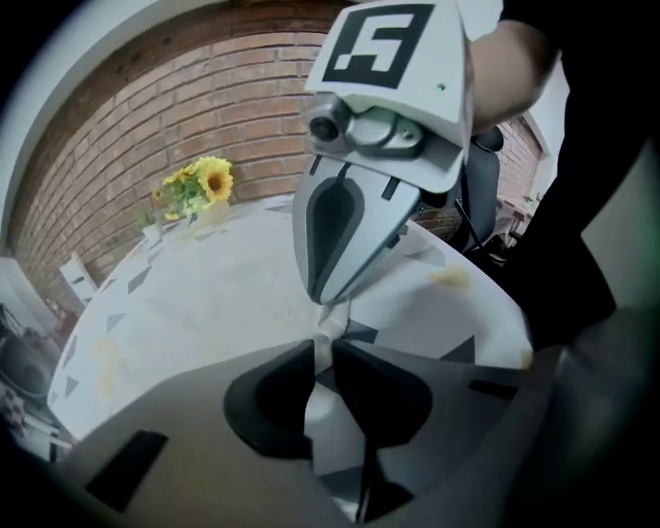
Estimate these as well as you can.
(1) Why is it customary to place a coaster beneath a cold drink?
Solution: A coaster protects the surface beneath from moisture that condenses on the glass.
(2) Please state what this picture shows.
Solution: The picture shows a wide-angle view of a gripper over a table with a patterned white covering, with a second gripper-like device beside it and a brick wall behind.
(3) what is distance between pixel (243, 270) and the point at (237, 299)
Report lengths in cm.
Solution: 5 cm
(4) I want to know how far pixel (386, 311) is from the camera. Report lengths in cm.
Solution: 14 cm
(5) Tell me which of pixel (433, 356) and the point at (237, 299) is more distant from the lens.
Solution: the point at (237, 299)
(6) Let me know the depth of pixel (449, 177). Report lengths in cm.
Solution: 7 cm
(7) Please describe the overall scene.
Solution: A table with a white covering patterned with grey triangles stands before a brick wall, with yellow flowers, including a sunflower, near its far edge. A device bearing a black-and-white square marker extends over the table, close to the dark-padded jaws of another gripper in the foreground. A person in dark clothing is partly visible on the right.
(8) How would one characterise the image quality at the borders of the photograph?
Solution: Dark and distorted, with a fisheye effect.
